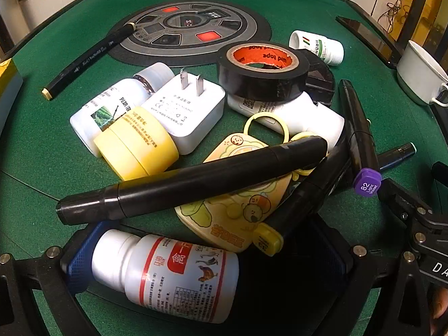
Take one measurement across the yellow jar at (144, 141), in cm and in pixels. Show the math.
True size ≈ 3.5 cm
Edges: (111, 168), (163, 127)
Size in pixels = sqrt((163 - 111)^2 + (168 - 127)^2) = 66 px
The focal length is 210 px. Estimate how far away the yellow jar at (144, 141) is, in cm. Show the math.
Depth = focal length * true size / size in pixels = 210 * 3.5 / 66 = 11.1 cm
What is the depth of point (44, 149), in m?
0.155
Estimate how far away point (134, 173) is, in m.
0.102
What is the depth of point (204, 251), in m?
0.083
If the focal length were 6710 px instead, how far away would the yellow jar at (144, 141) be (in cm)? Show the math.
Depth = focal length * true size / size in pixels = 6710 * 3.5 / 66 = 355.8 cm
